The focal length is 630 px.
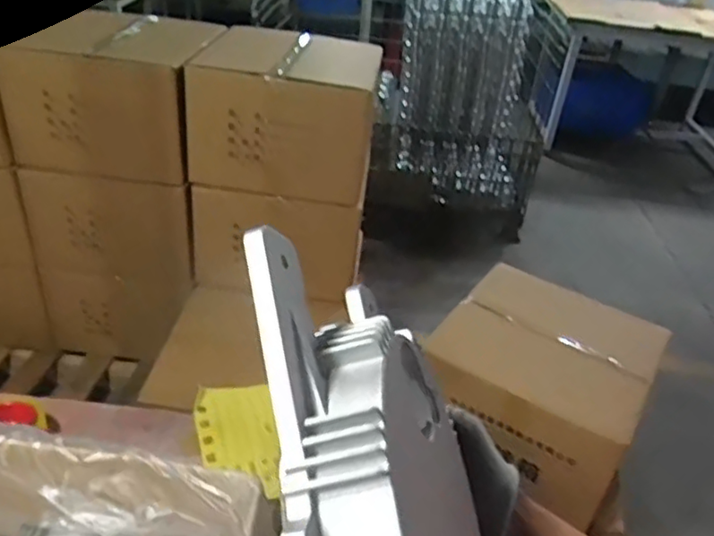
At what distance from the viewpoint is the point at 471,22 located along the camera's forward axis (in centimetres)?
263.4

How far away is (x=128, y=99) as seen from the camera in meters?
1.400

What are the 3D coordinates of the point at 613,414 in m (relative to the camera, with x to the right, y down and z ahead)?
(0.532, 0.304, 1.301)

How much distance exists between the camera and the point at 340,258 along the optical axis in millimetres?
1546

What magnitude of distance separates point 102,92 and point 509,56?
1875mm

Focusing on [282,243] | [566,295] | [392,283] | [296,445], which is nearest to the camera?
[296,445]

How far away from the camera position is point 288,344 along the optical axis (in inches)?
10.44

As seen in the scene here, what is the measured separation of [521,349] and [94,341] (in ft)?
3.917

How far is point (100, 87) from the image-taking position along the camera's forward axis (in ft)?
4.555

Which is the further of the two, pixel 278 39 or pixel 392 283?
pixel 392 283

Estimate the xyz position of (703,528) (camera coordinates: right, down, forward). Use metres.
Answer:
(0.845, 0.634, 1.529)

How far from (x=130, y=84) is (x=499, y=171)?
1691mm

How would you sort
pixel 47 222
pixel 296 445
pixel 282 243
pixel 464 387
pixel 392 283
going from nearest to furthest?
1. pixel 296 445
2. pixel 282 243
3. pixel 464 387
4. pixel 47 222
5. pixel 392 283

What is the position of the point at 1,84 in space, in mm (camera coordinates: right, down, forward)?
(-795, -410, 1402)

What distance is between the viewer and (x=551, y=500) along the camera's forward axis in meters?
1.220

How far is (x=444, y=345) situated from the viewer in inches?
56.56

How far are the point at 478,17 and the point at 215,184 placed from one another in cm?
164.5

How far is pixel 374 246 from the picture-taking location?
2208mm

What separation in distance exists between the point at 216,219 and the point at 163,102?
11.72 inches

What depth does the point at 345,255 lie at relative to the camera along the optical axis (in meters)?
1.544

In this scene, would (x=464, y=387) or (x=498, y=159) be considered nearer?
(x=464, y=387)

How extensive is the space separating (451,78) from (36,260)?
191.1 centimetres

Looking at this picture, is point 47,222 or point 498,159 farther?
point 498,159
